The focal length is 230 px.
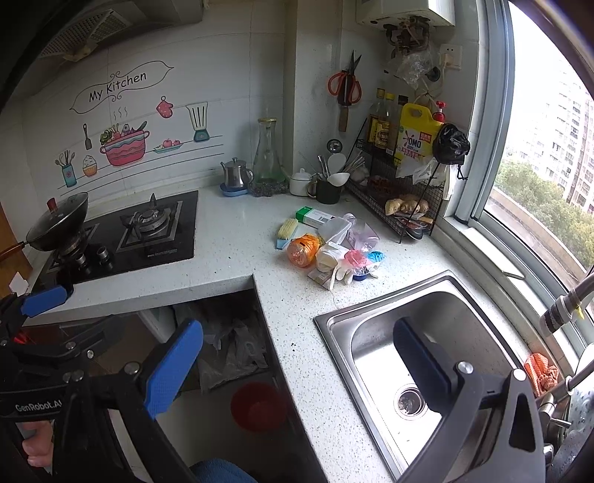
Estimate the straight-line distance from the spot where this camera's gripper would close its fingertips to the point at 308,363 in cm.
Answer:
24.4

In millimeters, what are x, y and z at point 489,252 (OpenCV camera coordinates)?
(518, -7, 449)

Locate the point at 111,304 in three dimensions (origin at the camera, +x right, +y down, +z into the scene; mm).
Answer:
(-445, 116, 383)

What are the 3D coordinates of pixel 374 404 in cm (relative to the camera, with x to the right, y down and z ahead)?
(11.2, 22.5, 27.1)

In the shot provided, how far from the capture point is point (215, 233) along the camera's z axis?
59.0 cm

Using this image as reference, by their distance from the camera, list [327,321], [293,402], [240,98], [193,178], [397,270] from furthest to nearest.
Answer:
[193,178]
[240,98]
[397,270]
[327,321]
[293,402]

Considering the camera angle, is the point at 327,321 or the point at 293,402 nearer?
the point at 293,402

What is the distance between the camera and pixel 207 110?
2.125ft

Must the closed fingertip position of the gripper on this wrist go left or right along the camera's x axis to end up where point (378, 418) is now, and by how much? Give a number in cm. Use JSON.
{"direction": "right", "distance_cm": 11.4}

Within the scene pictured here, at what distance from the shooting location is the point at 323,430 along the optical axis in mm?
243

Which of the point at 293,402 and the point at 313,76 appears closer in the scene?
the point at 293,402

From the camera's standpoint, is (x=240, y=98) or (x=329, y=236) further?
(x=240, y=98)

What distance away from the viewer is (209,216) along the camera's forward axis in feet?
2.161

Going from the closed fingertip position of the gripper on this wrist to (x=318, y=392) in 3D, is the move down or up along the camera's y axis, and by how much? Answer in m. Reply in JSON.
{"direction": "down", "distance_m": 0.171}

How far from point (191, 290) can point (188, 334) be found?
1.332 feet

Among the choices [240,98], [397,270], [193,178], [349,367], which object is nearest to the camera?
[349,367]

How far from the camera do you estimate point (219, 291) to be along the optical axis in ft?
1.565

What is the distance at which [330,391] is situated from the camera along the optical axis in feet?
0.965

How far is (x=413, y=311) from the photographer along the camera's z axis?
0.465 metres

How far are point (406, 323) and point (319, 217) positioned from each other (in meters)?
0.555

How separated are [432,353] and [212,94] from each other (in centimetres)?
90.0

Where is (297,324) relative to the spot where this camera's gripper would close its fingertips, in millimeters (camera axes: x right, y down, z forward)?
(-4, 89, 261)

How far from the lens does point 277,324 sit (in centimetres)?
38.9

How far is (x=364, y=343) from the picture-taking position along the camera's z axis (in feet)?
1.286

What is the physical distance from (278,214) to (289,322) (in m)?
0.375

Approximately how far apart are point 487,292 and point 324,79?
2.676ft

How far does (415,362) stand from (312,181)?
0.716m
